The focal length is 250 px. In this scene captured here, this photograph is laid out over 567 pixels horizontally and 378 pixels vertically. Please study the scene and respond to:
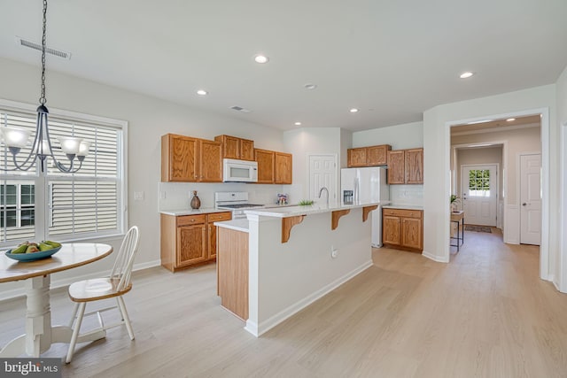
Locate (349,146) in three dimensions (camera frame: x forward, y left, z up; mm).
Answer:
(6293, -1670, 1076)

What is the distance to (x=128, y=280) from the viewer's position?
205cm

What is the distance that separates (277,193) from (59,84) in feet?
14.2

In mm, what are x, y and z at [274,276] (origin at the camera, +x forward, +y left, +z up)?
(2348, 88, -828)

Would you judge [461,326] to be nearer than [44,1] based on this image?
No

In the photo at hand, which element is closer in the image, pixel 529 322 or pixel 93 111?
pixel 529 322

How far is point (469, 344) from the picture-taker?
2043 mm

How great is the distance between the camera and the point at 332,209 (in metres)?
2.61

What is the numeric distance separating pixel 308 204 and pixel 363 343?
4.99ft

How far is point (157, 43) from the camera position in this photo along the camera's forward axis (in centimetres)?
246

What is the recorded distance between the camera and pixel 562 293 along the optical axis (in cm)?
303

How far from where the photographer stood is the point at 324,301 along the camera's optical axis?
281 cm

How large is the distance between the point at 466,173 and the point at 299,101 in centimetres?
731

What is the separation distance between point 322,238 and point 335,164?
10.7 feet

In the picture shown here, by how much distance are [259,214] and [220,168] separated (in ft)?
8.88

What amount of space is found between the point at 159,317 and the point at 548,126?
540 centimetres

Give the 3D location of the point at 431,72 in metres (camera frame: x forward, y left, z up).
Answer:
(3.04, -1.81, 1.43)

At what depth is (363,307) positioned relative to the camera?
2.67m

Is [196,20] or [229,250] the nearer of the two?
[196,20]

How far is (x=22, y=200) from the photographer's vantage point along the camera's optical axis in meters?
2.96

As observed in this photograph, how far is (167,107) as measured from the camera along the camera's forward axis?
415 cm

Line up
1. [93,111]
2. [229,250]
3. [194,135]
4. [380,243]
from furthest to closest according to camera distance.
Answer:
1. [380,243]
2. [194,135]
3. [93,111]
4. [229,250]

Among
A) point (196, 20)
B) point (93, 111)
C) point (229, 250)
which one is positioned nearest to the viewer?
point (196, 20)
